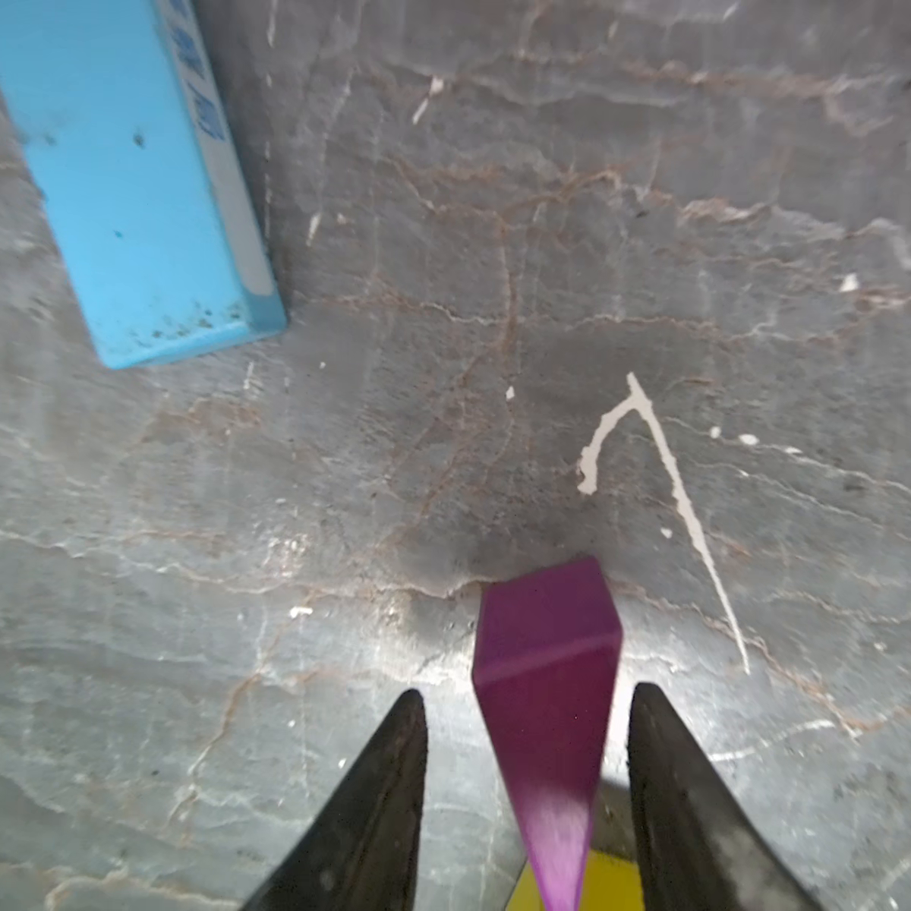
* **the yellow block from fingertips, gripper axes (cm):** right 2.0, then down 5.1, then back 0.0
